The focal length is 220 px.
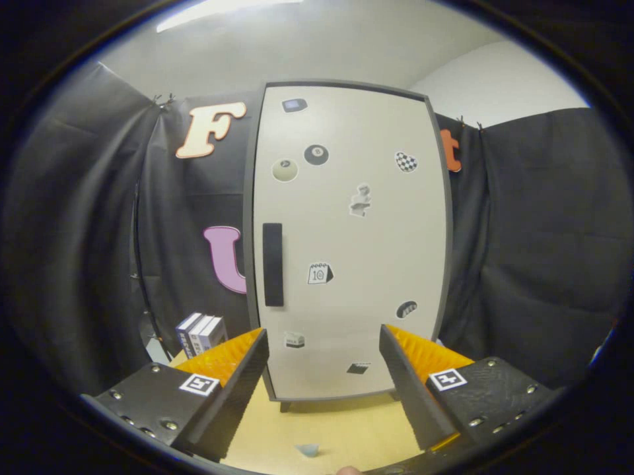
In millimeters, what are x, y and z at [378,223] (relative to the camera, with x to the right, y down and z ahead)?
(108, -28, 372)

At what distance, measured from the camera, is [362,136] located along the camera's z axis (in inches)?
14.31

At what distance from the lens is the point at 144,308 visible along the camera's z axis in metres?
0.671

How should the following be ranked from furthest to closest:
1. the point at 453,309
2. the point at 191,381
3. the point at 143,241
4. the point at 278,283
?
the point at 453,309
the point at 143,241
the point at 278,283
the point at 191,381

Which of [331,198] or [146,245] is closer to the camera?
[331,198]

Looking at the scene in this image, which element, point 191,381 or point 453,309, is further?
point 453,309

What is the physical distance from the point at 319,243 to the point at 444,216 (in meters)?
0.255

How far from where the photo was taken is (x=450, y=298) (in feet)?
3.211

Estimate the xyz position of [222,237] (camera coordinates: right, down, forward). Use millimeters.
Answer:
(-359, -1, 772)

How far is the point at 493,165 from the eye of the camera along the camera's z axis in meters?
0.892

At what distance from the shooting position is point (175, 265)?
733 millimetres

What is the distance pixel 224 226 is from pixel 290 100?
57.3cm

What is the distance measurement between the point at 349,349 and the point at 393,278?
0.189m

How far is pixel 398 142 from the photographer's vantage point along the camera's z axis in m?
0.369

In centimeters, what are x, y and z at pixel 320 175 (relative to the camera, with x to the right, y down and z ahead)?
(0.6, -12.4, 36.2)

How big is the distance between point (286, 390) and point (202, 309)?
22.34 inches

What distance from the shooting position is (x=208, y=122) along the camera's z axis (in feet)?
2.324

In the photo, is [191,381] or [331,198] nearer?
[191,381]

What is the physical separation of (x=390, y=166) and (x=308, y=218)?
0.190 metres

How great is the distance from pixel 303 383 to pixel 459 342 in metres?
1.222

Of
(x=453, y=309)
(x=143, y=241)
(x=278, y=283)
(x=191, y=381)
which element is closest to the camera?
(x=191, y=381)

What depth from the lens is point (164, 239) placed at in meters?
0.716

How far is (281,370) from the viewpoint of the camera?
1.201 feet
